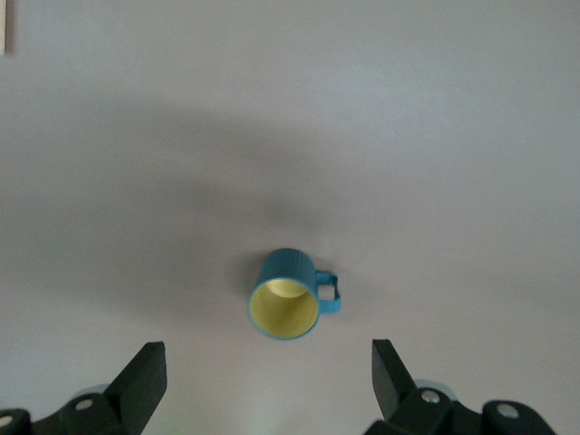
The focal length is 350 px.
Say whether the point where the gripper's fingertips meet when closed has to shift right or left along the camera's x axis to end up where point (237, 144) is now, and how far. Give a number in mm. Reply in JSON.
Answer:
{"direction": "left", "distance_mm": 57}

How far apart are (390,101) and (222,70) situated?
0.667 ft

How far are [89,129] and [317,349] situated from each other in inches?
17.06

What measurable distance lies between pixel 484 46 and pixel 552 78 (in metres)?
0.086

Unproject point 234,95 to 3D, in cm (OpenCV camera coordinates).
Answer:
(-7.0, -15.0, 42.5)

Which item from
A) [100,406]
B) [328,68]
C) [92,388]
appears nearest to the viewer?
[100,406]

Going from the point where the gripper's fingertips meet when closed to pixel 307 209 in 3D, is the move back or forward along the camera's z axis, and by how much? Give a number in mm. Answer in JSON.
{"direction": "forward", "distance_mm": 293}

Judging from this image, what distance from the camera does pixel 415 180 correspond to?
43.7 cm

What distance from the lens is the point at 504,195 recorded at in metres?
0.434

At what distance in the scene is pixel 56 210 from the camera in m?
0.482

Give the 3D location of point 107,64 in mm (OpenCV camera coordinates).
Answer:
(-226, -189, 425)

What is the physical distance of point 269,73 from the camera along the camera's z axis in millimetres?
415

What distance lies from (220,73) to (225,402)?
48.5 cm

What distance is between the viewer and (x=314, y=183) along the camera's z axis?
0.447m

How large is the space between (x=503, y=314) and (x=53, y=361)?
26.87 inches

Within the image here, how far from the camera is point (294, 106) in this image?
1.388 ft

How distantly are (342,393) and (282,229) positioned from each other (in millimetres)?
275

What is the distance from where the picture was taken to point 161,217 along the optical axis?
474 millimetres

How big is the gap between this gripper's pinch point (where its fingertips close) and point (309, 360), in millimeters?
388

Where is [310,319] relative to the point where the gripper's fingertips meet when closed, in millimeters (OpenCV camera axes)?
(32, 57, 242)

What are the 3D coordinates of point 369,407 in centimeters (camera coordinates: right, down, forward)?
(11.8, 29.0, 53.5)

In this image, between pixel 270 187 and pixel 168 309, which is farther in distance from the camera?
pixel 168 309

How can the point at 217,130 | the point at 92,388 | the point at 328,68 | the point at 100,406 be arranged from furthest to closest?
the point at 92,388 → the point at 217,130 → the point at 328,68 → the point at 100,406

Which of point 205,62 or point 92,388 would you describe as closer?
point 205,62

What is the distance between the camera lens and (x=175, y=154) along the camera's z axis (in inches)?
17.69

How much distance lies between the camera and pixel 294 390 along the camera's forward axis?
536 millimetres

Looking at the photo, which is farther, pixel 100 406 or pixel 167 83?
pixel 167 83
